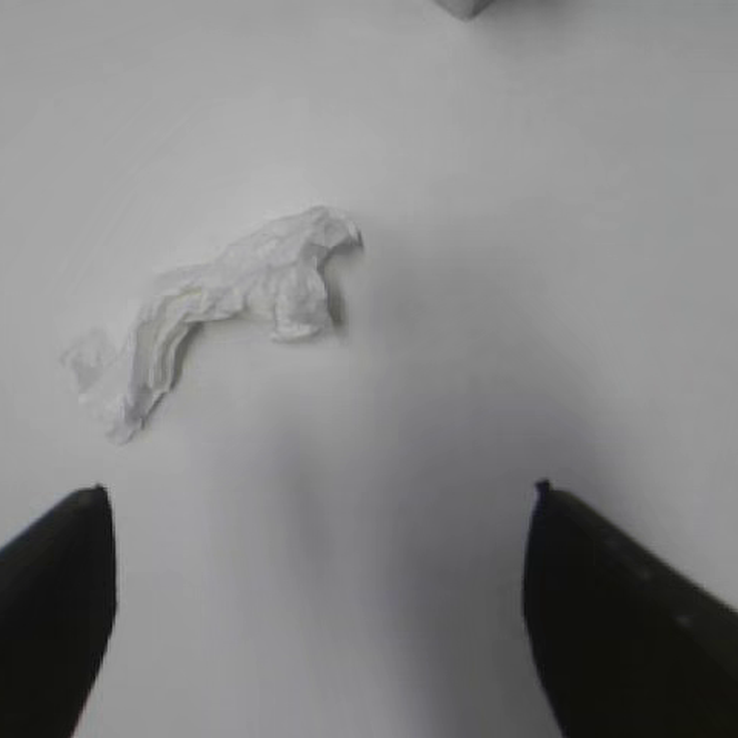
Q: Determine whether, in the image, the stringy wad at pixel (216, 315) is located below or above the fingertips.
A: above
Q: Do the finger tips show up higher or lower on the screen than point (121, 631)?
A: higher
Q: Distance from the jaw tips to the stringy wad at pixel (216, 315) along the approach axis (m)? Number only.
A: 0.135
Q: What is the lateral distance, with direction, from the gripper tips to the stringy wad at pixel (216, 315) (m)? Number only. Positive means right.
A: -0.031
